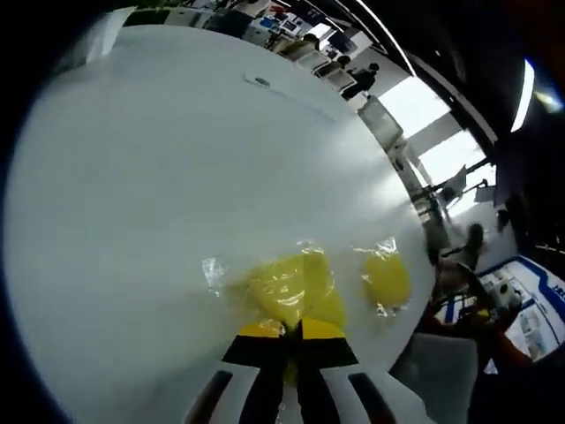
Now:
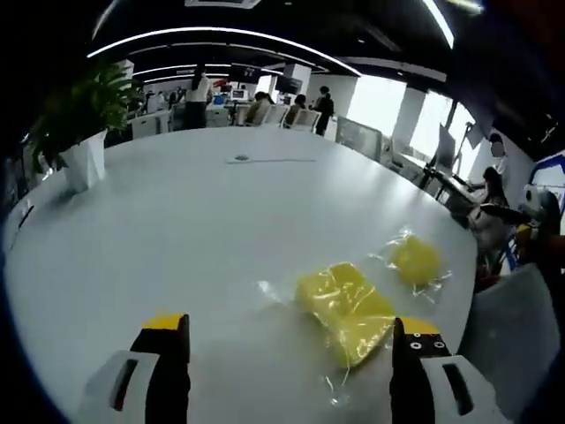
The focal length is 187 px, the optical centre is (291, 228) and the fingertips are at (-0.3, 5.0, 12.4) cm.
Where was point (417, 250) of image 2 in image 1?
[394, 271]
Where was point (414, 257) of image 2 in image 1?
[389, 277]
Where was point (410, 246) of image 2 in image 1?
[389, 264]
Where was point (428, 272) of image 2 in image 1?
[394, 297]
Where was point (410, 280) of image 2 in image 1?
[376, 298]
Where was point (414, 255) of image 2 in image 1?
[389, 275]
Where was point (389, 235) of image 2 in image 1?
[372, 239]
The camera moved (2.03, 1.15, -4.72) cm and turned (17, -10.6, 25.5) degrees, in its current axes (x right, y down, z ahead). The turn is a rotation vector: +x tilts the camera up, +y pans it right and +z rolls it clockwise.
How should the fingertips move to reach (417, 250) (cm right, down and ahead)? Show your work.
Match in image 1: (394, 271)
Lens distortion: too large to triangulate
Depth ≈ 22.1 cm
Right of the camera ≈ 17.8 cm
Down from the camera ≈ 3.1 cm
Offset = (right, down, depth) - fingertips = (17.8, 3.1, 22.1) - (-0.3, 5.0, 12.4) = (18.1, -1.9, 9.7) cm
Between the fingers? no
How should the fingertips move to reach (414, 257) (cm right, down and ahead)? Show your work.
Match in image 1: (389, 277)
Lens distortion: too large to triangulate
Depth ≈ 21.7 cm
Right of the camera ≈ 17.0 cm
Down from the camera ≈ 4.1 cm
Offset = (right, down, depth) - fingertips = (17.0, 4.1, 21.7) - (-0.3, 5.0, 12.4) = (17.3, -0.9, 9.3) cm
Between the fingers? no
